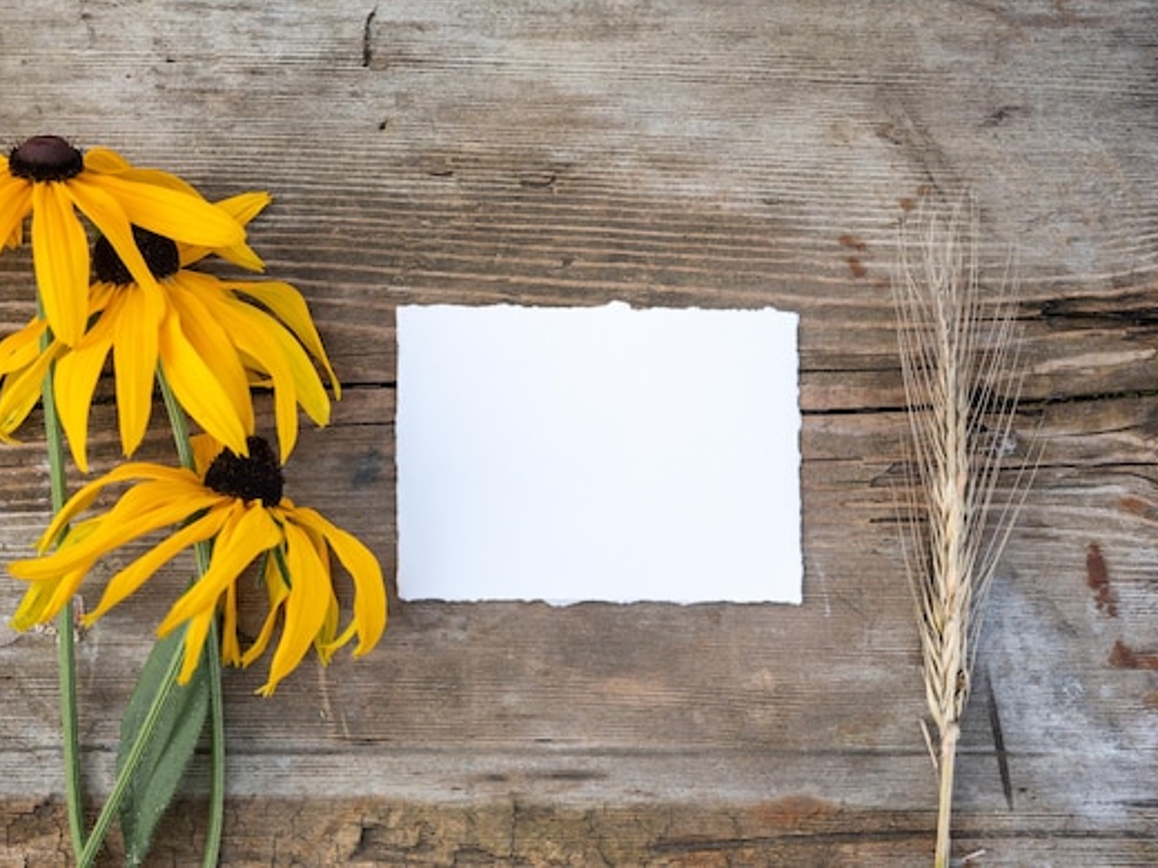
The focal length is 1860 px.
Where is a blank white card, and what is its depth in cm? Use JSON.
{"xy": [597, 455], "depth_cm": 52.3}
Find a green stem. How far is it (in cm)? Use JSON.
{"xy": [65, 617], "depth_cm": 47.6}
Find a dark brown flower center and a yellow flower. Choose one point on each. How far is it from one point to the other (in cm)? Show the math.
Dark brown flower center: at (145, 245), depth ≈ 47.0 cm
Yellow flower: at (168, 341), depth ≈ 46.4 cm
Difference in the image plane ≈ 2.5 cm
Depth difference = 47.0 − 46.4 = 0.6 cm
Straight-line distance = √(difference in the image plane² + depth difference²) = √(2.5² + 0.6²) = 2.6 cm
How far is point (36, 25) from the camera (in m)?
0.524
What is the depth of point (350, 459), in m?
0.522
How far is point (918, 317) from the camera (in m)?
0.528
